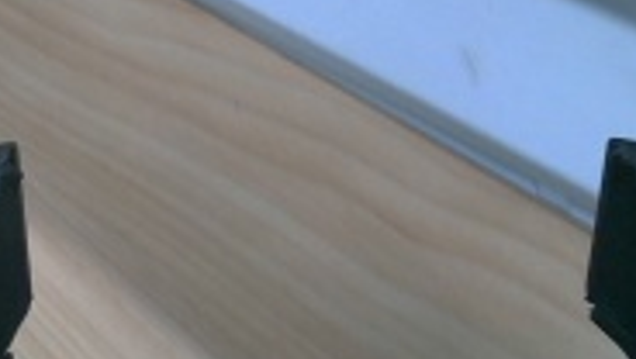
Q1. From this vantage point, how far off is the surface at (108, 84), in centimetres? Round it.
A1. 25 cm

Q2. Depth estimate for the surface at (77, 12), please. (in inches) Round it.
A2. 10 in

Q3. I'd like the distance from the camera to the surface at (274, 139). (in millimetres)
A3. 240 mm

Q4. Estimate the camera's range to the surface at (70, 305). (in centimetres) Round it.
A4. 21 cm

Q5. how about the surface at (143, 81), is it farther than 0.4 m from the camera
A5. No

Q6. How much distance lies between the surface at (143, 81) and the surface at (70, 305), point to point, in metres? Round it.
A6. 0.08 m

